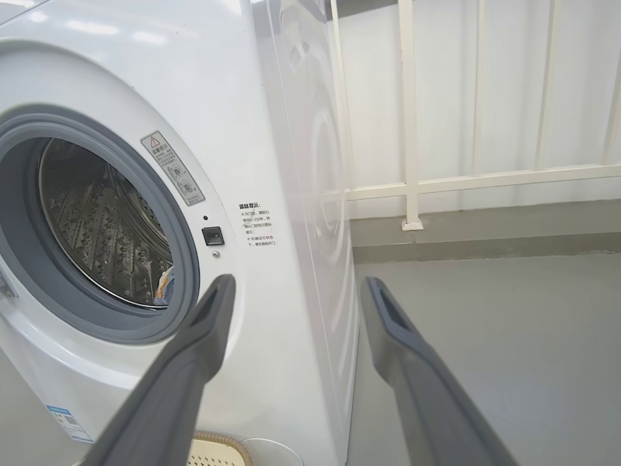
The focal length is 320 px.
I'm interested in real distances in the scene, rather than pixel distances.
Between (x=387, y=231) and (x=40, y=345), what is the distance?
986mm

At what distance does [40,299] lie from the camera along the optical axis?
43.7 cm

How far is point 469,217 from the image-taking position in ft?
3.79

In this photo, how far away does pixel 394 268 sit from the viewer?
1075 millimetres

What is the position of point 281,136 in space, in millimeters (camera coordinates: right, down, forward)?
(-26, -87, 285)

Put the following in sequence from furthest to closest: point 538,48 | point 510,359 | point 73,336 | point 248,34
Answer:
point 538,48
point 510,359
point 73,336
point 248,34

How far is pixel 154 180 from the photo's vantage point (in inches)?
12.75

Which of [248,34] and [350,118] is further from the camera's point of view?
[350,118]

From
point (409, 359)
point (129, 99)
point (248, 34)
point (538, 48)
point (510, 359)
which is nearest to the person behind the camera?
point (409, 359)

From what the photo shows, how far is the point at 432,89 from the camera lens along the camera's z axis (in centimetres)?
98.6

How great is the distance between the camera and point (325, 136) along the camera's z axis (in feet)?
1.53

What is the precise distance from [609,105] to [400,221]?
0.68 meters

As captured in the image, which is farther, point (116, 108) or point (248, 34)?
point (116, 108)

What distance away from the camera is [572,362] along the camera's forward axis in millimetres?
642

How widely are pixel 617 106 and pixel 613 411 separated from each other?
83.8cm

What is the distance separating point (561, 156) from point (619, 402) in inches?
29.00

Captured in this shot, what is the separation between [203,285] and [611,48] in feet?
3.99

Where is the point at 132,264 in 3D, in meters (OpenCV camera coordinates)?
(-0.368, 0.066, 0.632)

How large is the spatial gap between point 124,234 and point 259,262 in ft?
1.63

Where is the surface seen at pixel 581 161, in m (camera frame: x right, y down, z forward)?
(0.834, -0.220, 0.998)

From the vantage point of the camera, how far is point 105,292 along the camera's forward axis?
509 mm

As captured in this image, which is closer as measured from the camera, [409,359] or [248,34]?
[409,359]

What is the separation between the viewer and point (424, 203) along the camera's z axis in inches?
47.02
